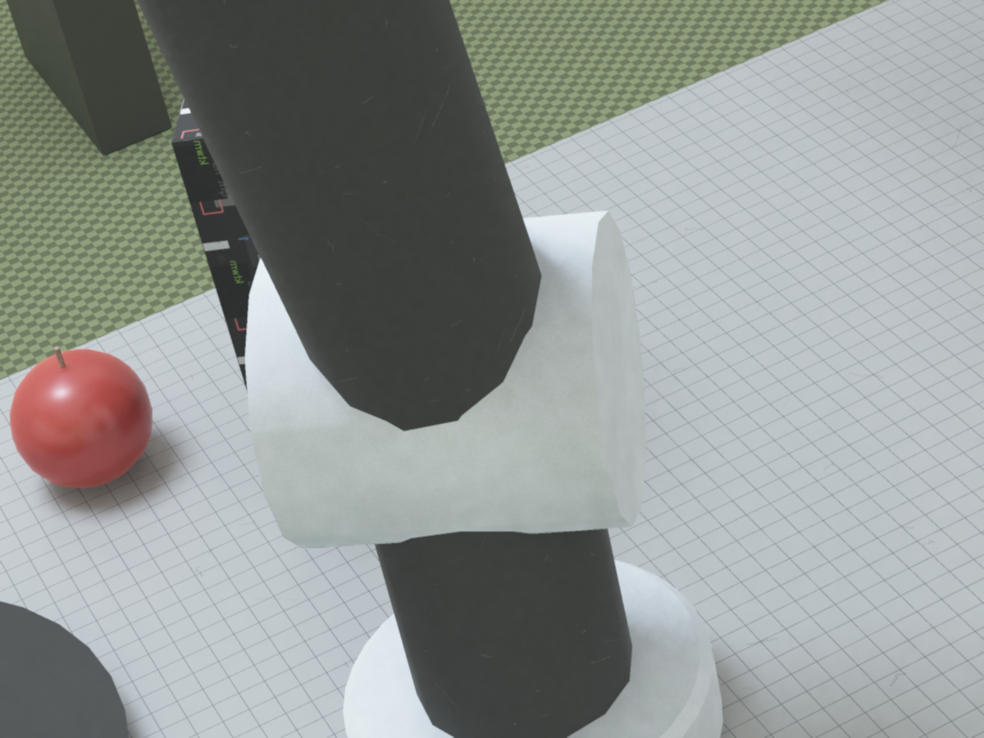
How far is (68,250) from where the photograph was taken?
262.5 cm

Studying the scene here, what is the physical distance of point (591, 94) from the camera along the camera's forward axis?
105.38 inches

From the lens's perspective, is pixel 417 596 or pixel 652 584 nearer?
pixel 417 596

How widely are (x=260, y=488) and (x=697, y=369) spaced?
19.3cm

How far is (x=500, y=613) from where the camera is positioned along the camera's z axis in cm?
88.0

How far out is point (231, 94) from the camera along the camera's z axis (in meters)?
0.695

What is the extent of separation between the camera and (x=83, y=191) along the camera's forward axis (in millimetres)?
2711

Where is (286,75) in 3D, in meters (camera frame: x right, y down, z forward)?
(-0.053, -0.076, 0.684)

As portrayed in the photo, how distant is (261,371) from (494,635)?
127mm

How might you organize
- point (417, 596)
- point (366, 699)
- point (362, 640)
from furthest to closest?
point (362, 640) > point (366, 699) > point (417, 596)

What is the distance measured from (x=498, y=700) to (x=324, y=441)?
0.423 feet

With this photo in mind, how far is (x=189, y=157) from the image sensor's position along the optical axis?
1.002 m

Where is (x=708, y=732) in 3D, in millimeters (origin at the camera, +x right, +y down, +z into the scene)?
(76, 128, 931)

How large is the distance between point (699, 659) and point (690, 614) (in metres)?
0.024

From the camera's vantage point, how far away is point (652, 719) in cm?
91.6

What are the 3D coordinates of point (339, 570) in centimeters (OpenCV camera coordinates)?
(-6.2, 8.1, 106.7)

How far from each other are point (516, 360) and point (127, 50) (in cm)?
195.9

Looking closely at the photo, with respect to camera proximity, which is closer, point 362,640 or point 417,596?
point 417,596

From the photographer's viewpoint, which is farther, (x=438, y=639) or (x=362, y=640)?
(x=362, y=640)

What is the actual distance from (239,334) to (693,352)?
207mm

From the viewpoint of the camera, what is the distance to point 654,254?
3.949ft

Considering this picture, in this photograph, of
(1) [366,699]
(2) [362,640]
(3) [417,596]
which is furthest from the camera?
(2) [362,640]

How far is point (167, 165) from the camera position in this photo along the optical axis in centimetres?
272.2
